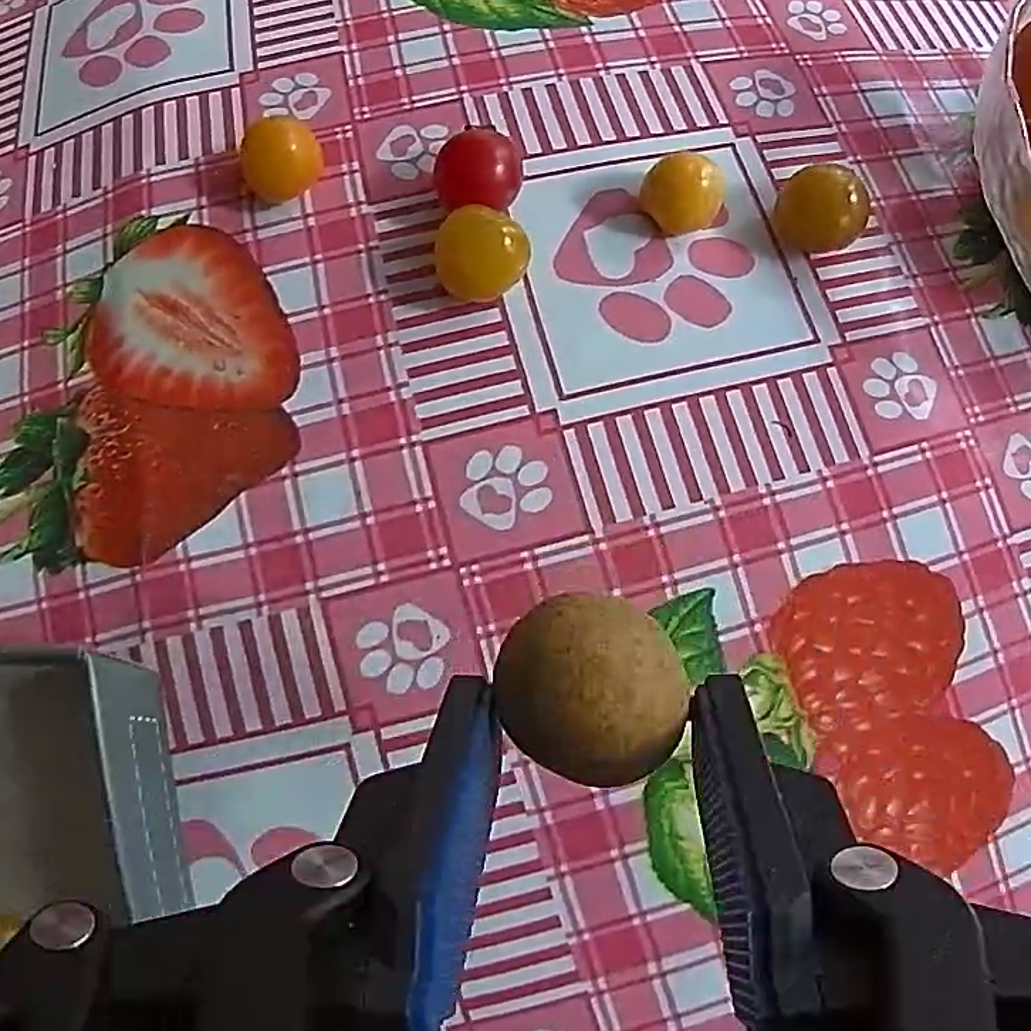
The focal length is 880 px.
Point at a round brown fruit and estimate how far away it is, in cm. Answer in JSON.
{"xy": [591, 688], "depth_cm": 11.0}
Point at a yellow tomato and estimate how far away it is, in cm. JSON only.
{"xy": [482, 252], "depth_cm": 18.8}
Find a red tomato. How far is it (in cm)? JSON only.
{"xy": [482, 169], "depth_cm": 19.5}
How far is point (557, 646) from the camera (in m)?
0.113
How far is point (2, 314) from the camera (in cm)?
19.0
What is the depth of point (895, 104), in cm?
23.6
